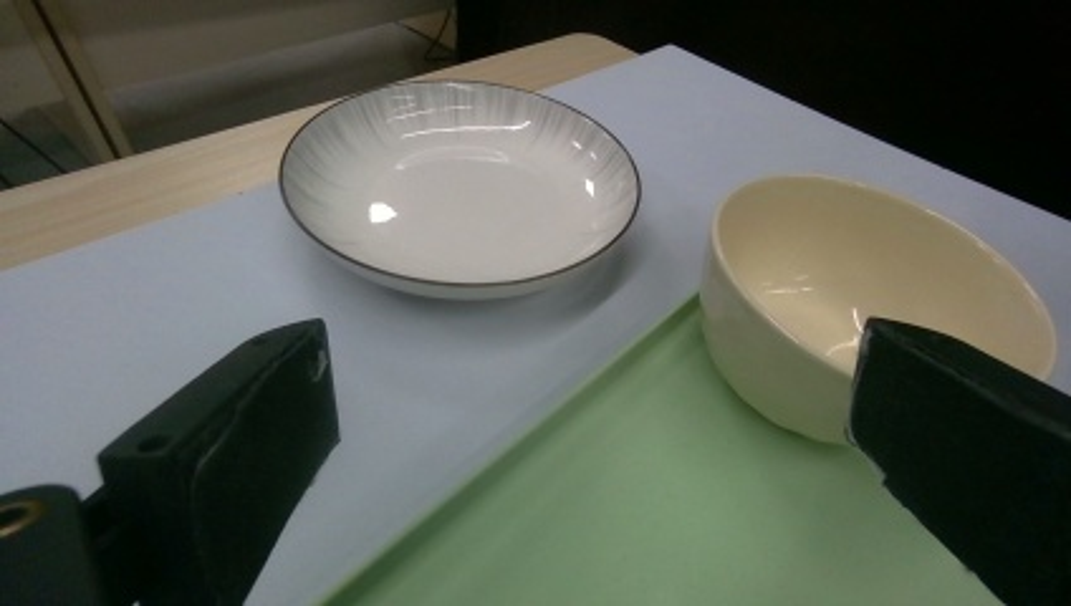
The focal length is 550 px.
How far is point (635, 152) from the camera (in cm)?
35.7
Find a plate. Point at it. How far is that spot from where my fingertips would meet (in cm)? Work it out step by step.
Where the fingertips would meet: at (585, 334), depth ≈ 11.2 cm
Plate: at (460, 183), depth ≈ 30.7 cm
Forward = object depth − fingertip depth = 30.7 − 11.2 = 19.5 cm
Right of the fingertips ≈ -5.1 cm
Down from the fingertips ≈ -7.4 cm
Total distance = √(forward² + right² + down²) = √(19.5² + (-5.1)² + (-7.4)²) = 21.5 cm
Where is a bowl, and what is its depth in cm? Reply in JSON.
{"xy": [872, 304], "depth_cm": 24.6}
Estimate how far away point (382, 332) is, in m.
0.235
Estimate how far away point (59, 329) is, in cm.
21.8
